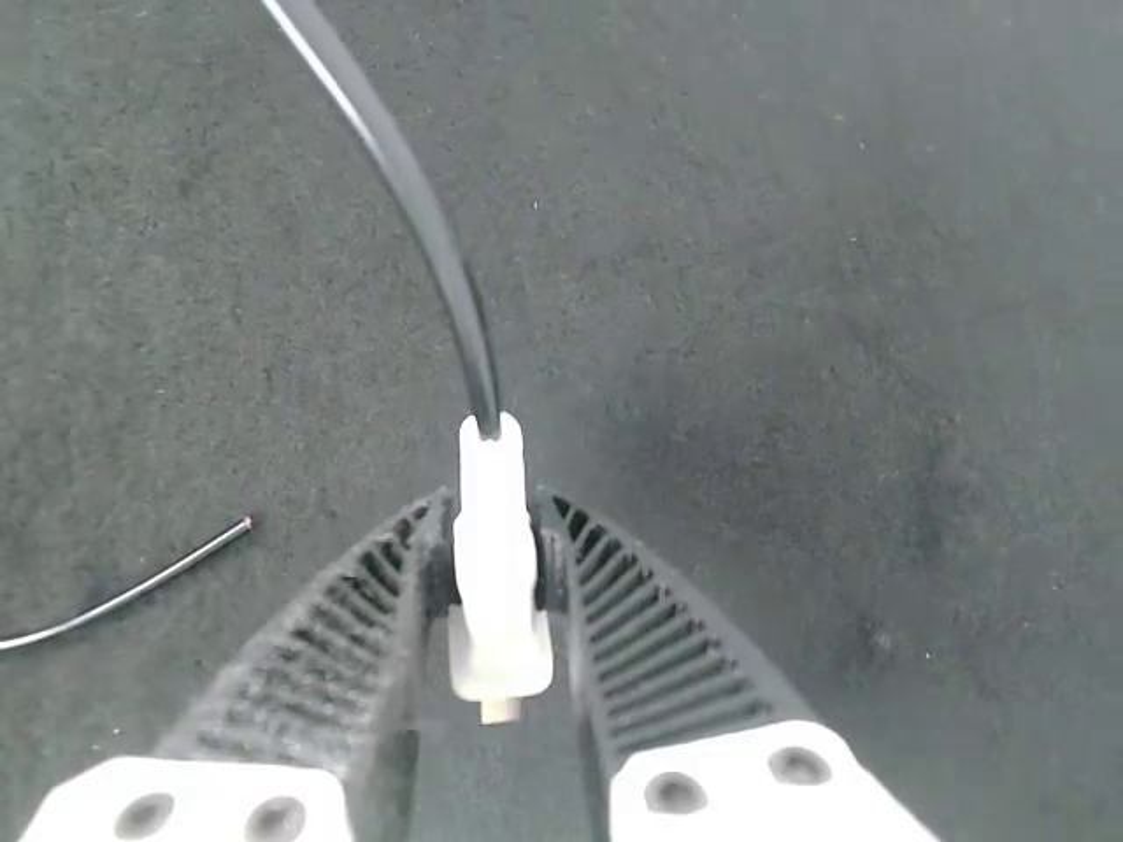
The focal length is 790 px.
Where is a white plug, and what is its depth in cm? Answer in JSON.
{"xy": [500, 653], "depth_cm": 12.3}
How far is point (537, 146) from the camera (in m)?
0.236
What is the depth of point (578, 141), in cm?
23.8
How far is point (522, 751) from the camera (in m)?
0.196
